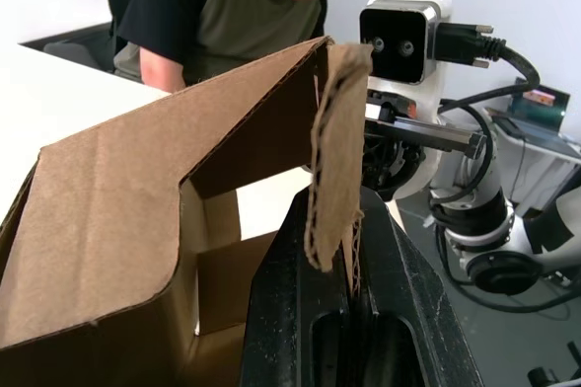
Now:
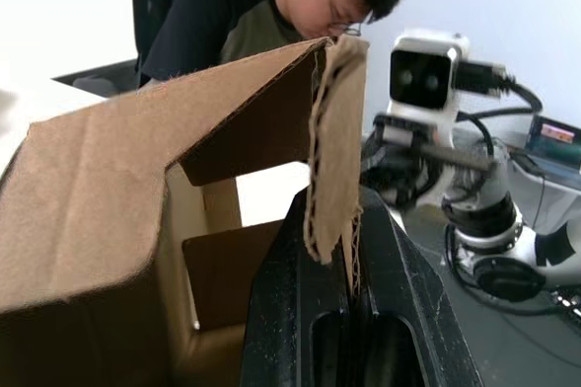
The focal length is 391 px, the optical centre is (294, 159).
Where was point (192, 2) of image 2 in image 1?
out of view
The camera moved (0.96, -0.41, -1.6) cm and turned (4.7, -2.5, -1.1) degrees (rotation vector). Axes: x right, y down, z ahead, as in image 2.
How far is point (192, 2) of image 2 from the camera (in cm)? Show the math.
Same point in image 1: out of view, so can't triangulate
Depth ≈ 85.9 cm
